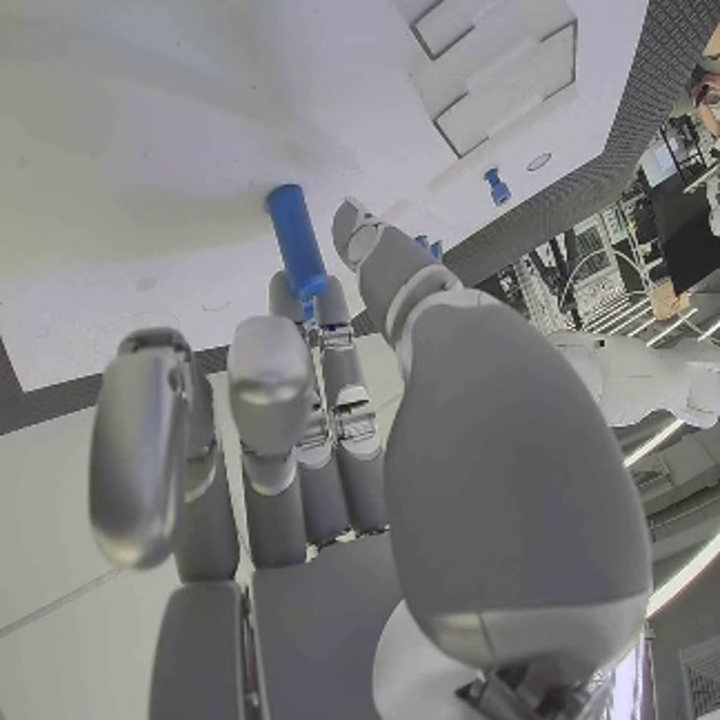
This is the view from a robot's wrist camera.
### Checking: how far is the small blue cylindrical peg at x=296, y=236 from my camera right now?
4.7 inches

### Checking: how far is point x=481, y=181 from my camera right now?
7.8 inches

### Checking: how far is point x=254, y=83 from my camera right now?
3.2 inches

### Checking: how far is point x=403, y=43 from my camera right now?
3.4 inches

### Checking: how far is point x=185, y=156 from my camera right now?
3.7 inches

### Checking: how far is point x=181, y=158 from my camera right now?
3.7 inches

